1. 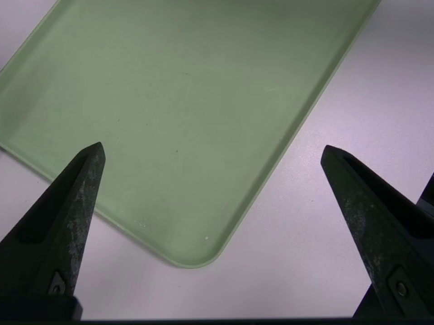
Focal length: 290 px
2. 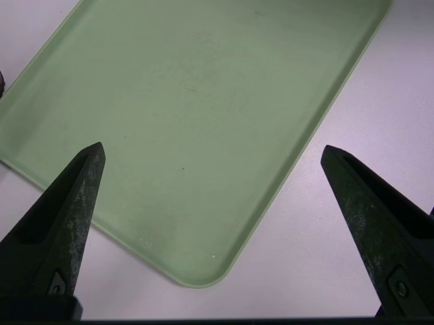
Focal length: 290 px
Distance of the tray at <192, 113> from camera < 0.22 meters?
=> no
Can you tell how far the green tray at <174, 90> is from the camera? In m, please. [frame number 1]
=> approximately 0.289 meters
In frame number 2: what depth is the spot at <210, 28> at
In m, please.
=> approximately 0.305 meters
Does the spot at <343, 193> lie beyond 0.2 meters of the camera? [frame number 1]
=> no
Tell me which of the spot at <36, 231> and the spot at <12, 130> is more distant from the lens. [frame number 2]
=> the spot at <12, 130>
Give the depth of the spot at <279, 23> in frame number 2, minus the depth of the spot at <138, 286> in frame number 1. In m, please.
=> 0.049 meters
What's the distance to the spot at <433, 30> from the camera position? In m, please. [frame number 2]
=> approximately 0.334 meters
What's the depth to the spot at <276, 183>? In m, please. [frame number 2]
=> approximately 0.289 meters
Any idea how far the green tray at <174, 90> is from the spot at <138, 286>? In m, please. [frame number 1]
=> approximately 0.192 meters
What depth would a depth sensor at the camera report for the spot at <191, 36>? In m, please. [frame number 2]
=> approximately 0.302 meters
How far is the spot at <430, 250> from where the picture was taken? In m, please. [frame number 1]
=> approximately 0.076 meters
